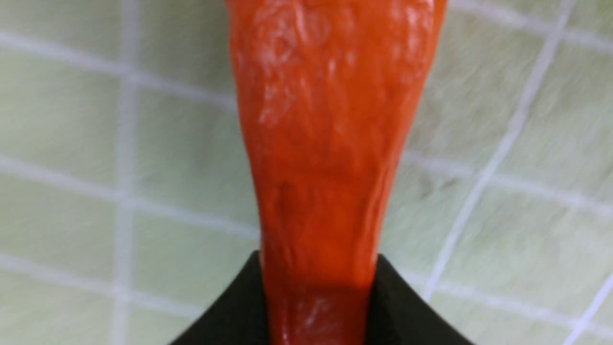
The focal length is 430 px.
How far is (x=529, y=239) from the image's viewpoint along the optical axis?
0.126 metres

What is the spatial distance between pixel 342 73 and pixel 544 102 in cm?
6.4

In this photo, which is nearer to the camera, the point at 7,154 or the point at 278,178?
the point at 278,178

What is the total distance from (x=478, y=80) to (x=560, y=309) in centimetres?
8.2

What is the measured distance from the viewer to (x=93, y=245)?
0.463ft

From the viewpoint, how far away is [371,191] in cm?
7.9

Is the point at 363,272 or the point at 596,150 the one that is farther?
the point at 596,150

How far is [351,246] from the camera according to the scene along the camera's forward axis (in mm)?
82

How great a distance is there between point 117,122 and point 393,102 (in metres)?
0.082

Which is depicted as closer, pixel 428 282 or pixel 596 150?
pixel 596 150

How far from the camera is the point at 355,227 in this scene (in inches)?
3.19

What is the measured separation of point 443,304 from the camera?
0.451 feet

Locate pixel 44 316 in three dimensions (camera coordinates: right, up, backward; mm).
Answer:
(-96, -51, -158)

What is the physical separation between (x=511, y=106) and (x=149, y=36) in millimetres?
92

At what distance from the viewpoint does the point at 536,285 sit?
0.134 metres

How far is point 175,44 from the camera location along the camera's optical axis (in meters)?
0.109

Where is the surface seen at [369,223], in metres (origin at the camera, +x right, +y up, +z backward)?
(0.012, -0.009, -0.082)
